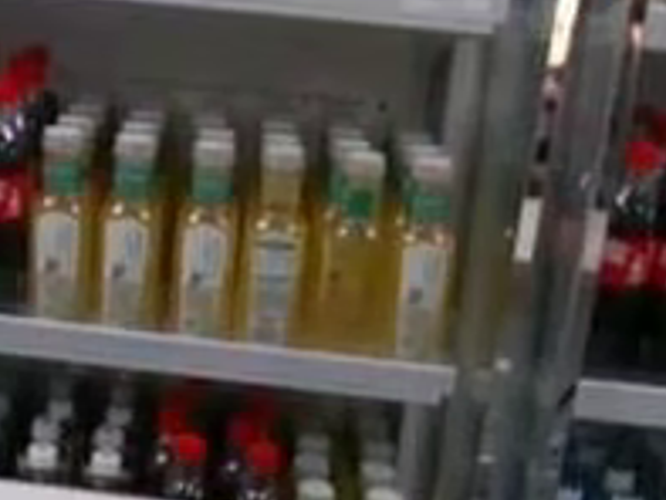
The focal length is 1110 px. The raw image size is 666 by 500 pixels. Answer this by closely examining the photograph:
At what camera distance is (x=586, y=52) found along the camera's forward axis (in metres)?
0.977

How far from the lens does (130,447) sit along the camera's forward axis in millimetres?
1220

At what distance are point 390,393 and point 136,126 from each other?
37.1 cm

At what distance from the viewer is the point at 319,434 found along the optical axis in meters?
1.304

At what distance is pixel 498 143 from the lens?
109.2 cm

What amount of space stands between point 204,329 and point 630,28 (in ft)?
1.565

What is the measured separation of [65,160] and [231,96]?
1.149ft

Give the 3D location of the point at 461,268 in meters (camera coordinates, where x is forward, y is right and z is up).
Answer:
(1.142, 0.121, -0.019)

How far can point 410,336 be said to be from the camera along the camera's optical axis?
1140 mm

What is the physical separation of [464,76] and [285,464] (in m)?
0.512

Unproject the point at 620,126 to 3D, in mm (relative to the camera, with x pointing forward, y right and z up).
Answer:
(1012, 239, 104)

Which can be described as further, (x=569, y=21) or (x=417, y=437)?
(x=417, y=437)

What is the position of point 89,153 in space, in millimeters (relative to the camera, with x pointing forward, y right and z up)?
(1108, -248, 98)

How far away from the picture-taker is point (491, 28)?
1090mm

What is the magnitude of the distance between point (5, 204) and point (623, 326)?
2.065 feet

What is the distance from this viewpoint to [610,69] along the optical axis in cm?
97.6

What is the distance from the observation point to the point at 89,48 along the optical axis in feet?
4.466

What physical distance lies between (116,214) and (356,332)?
0.271 meters

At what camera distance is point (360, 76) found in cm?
140.6
